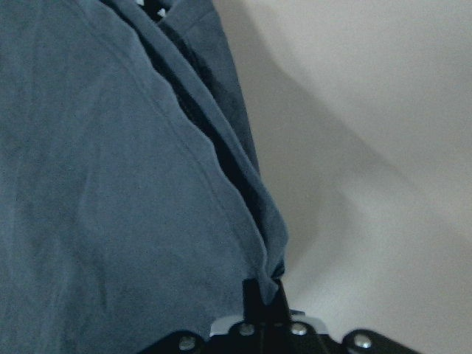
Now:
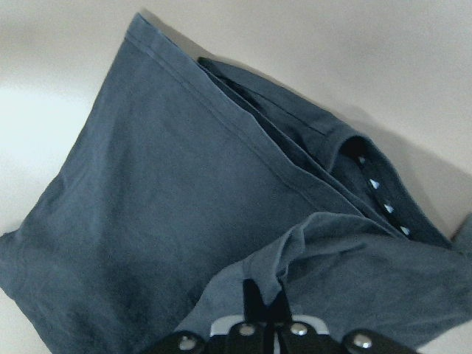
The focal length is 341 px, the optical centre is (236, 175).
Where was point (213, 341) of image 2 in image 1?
on the gripper
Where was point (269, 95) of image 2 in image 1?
out of view
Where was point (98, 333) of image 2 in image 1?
out of view
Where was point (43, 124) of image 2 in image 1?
out of view
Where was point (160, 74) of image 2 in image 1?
out of view
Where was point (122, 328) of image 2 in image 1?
out of view
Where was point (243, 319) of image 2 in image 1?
on the gripper
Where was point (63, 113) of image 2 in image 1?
out of view
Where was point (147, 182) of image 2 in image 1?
out of view
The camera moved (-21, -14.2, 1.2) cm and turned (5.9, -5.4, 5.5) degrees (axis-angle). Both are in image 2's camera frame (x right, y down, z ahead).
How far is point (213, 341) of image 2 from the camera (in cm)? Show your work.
Match in image 1: it moves with the camera, so can't triangulate
Depth: about 10.6 cm
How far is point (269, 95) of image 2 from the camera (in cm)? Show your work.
Match in image 1: out of view, so can't triangulate
Depth: about 25.8 cm
